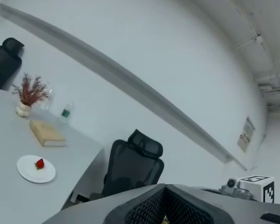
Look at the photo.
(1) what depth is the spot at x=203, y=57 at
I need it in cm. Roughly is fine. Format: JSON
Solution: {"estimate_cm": 115}
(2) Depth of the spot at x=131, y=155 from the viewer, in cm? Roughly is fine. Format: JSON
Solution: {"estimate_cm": 85}
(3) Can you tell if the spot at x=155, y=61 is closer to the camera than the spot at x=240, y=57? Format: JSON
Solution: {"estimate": true}
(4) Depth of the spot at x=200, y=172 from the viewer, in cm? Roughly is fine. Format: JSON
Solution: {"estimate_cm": 120}
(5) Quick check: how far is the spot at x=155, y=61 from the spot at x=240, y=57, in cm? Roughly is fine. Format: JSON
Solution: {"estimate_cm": 160}
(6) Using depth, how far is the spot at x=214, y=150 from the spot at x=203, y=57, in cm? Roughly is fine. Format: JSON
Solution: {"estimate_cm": 131}
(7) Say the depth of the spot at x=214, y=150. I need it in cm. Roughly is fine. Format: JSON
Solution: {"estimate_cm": 127}
